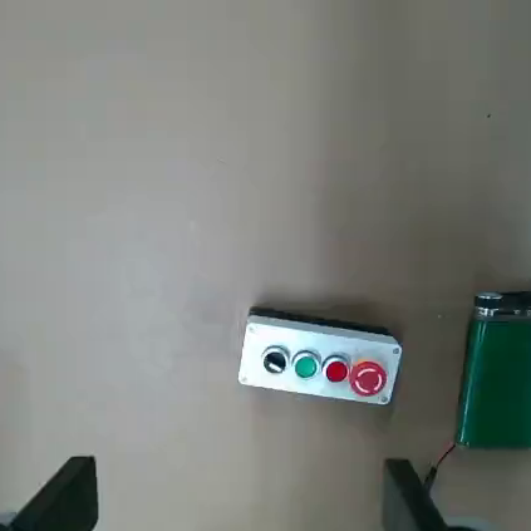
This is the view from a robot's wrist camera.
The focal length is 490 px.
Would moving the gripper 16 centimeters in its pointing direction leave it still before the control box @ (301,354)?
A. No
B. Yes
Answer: B
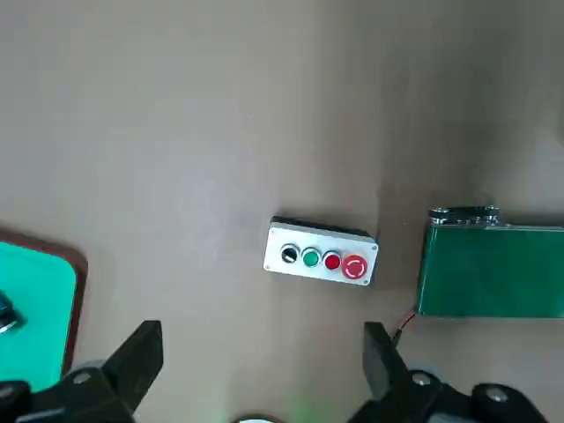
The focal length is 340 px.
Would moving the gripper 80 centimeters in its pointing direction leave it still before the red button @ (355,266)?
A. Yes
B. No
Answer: B
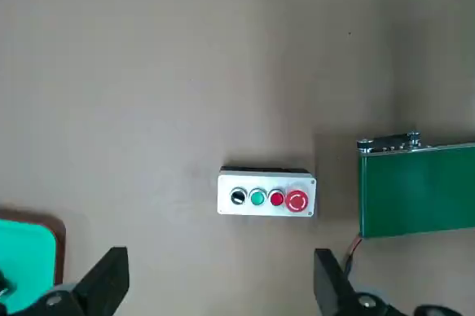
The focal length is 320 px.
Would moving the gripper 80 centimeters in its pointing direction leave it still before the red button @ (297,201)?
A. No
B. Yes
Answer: A
